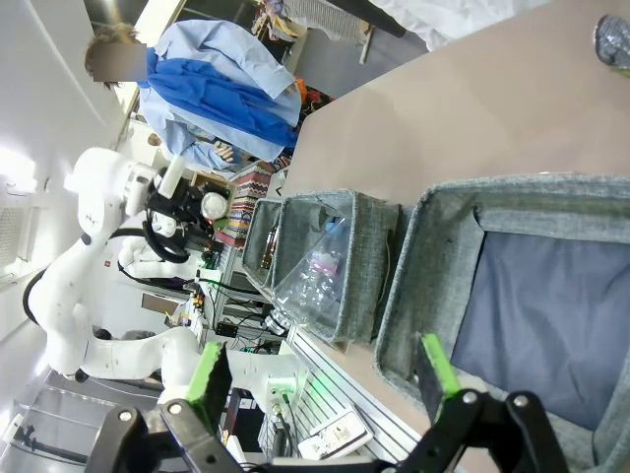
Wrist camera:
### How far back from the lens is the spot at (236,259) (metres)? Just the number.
2.38

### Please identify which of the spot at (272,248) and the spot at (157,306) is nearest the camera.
spot at (272,248)

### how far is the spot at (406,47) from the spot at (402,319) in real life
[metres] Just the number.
2.27

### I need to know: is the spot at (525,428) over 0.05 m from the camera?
yes

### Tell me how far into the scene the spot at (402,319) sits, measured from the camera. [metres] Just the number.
0.39

